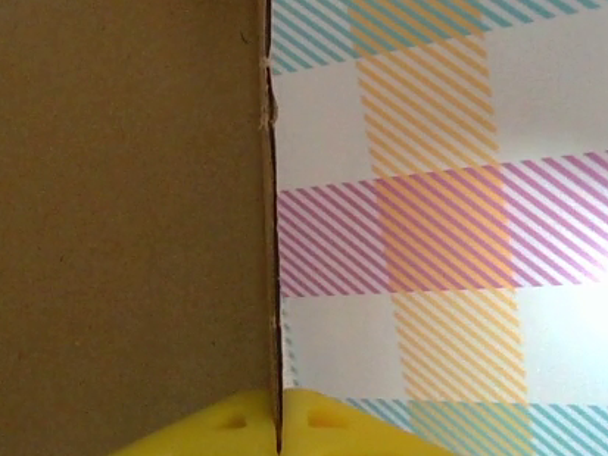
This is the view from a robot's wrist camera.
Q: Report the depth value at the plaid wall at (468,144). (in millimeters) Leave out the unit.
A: 400
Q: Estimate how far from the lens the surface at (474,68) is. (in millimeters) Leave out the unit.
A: 387
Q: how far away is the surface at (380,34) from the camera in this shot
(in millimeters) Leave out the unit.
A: 401
